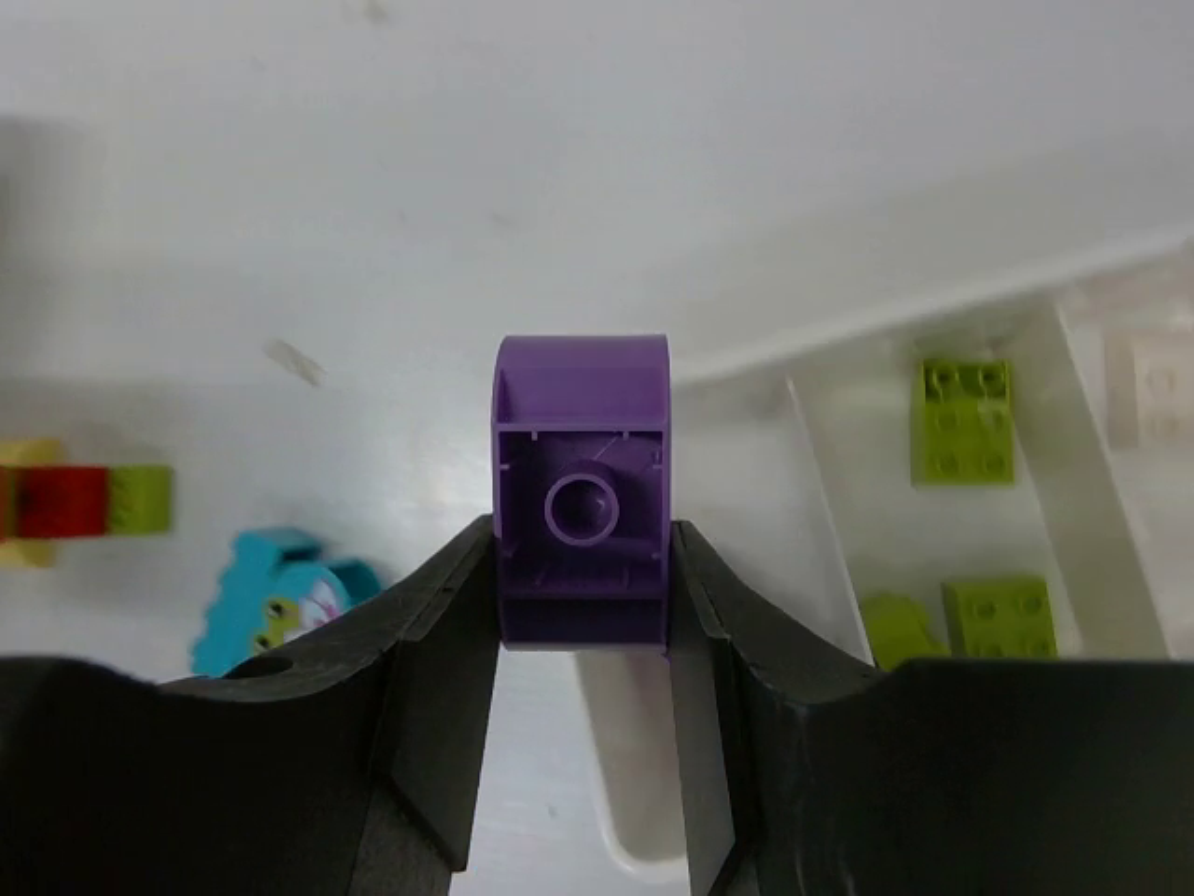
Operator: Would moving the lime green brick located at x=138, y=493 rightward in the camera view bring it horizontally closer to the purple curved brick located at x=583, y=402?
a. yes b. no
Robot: a
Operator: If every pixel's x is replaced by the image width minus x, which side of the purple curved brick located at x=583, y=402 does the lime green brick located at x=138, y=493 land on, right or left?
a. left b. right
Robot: b
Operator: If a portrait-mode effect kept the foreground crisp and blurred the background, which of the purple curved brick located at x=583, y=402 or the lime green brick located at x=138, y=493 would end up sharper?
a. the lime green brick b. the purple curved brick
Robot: b
